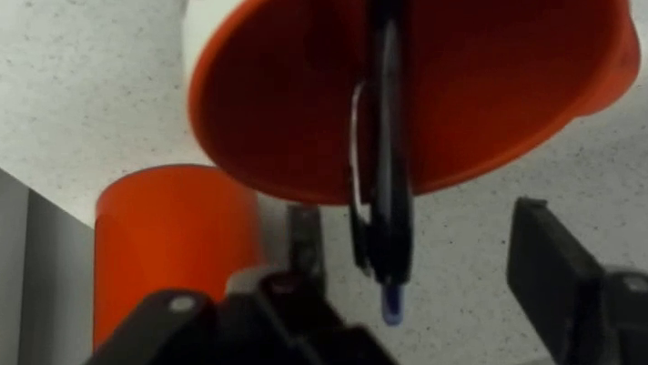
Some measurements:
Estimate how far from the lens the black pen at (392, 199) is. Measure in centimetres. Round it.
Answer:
15
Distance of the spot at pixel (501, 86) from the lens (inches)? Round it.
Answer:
6
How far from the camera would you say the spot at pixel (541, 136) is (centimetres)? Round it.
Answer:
15
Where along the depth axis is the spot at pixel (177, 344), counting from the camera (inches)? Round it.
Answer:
4
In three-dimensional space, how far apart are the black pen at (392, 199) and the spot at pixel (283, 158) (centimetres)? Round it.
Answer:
3
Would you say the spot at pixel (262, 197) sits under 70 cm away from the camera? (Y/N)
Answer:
Y.
